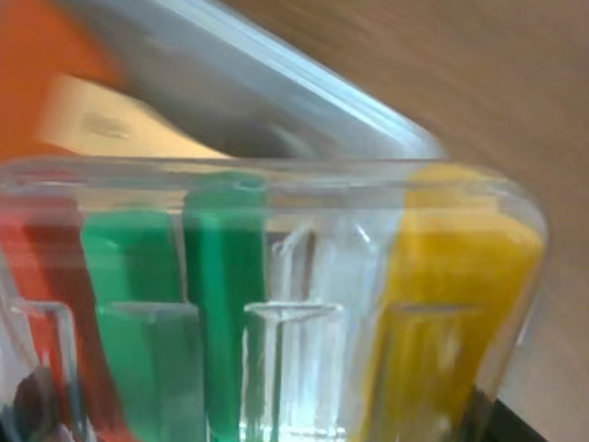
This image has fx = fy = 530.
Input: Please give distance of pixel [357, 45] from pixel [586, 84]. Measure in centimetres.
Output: Approx. 11.8 centimetres.
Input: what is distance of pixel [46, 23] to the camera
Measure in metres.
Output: Approx. 0.256 metres.
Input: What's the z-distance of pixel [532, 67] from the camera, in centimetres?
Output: Approx. 27.8 centimetres.
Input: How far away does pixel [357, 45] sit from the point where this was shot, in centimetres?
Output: Approx. 27.0 centimetres.
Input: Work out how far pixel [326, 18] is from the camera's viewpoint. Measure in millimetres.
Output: Approx. 266 millimetres.
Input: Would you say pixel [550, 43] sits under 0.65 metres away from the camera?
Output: Yes.
